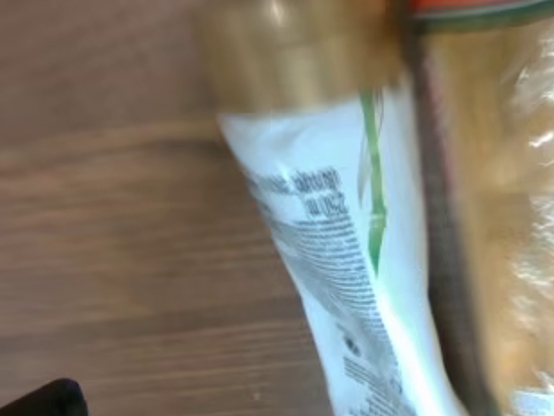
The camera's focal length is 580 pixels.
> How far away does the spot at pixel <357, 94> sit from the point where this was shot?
about 13.7 cm
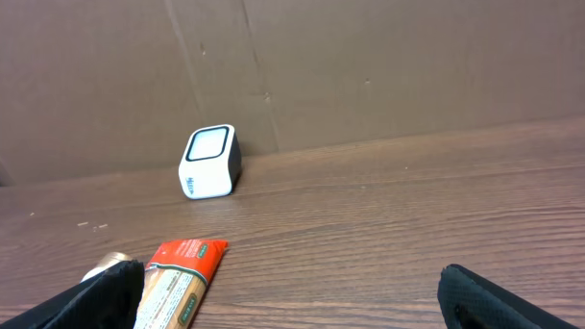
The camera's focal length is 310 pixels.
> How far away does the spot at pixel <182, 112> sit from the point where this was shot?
about 67.0 cm
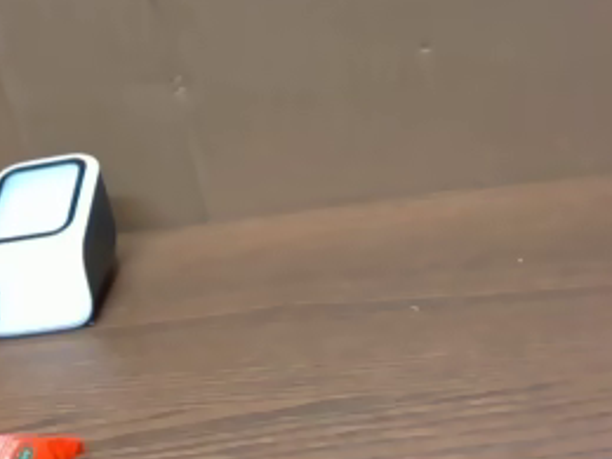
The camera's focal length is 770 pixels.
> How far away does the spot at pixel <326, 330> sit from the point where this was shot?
about 47.5 cm
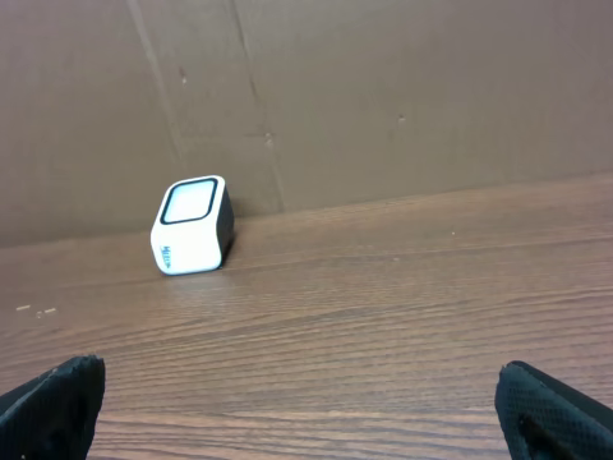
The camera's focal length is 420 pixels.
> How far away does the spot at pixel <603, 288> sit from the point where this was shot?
about 37.2 cm
